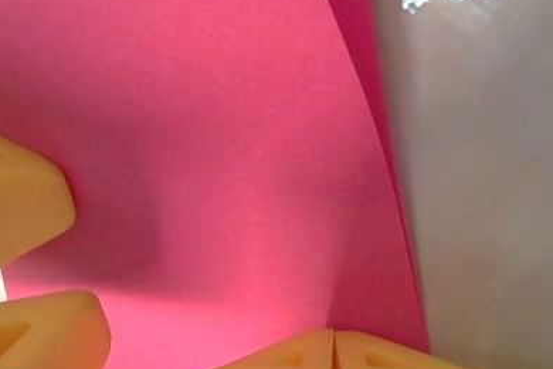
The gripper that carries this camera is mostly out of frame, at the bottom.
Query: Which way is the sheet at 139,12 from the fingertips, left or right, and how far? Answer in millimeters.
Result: left 31
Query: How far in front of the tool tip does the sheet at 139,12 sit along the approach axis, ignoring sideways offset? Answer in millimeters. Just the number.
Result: 16
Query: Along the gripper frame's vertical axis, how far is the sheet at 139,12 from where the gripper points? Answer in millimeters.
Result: up 54
